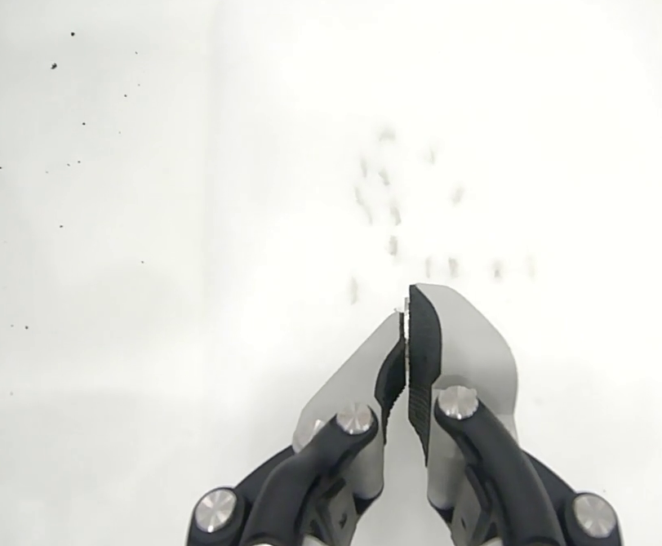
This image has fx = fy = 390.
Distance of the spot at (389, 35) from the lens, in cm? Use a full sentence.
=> The z-distance from the camera to the spot at (389, 35) is 17.8 cm.
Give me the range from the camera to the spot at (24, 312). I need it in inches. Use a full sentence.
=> From where the picture was taken, the spot at (24, 312) is about 7.4 in away.
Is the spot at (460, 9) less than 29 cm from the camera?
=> Yep
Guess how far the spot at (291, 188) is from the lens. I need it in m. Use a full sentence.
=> The camera is separated from the spot at (291, 188) by 0.167 m.
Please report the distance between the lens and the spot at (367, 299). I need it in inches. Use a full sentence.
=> The spot at (367, 299) has a depth from the camera of 5.8 in.
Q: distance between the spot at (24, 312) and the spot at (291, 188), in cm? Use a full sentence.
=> distance from the spot at (24, 312) to the spot at (291, 188) is roughly 13.5 cm
